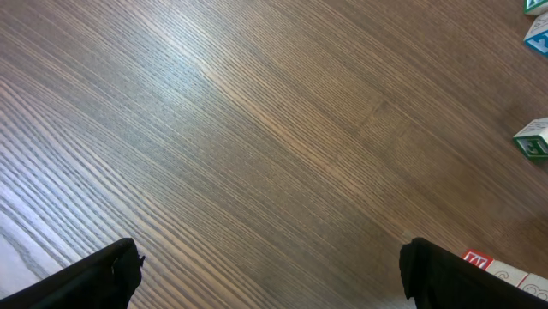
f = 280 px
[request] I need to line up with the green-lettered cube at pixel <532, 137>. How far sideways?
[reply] 0.253 metres right
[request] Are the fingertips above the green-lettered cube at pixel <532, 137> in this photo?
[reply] no
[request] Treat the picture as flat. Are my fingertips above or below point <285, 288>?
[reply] above
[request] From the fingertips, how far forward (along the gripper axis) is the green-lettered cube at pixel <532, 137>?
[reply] about 0.181 metres
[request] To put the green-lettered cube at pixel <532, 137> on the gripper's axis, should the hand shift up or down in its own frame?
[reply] down
